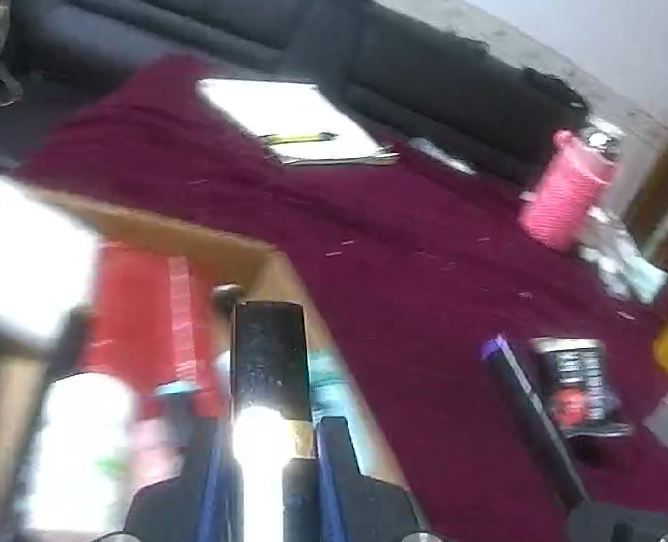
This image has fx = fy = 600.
In this image, the depth of the point at (329, 317) is roughly 408 millimetres.
The z-distance from the camera to the point at (214, 485) is 96 millimetres.
The distance between the camera and the point at (586, 201) comes out to 727 millimetres.
Checking the point at (463, 31) against the point at (172, 388), the one with less depth is the point at (172, 388).
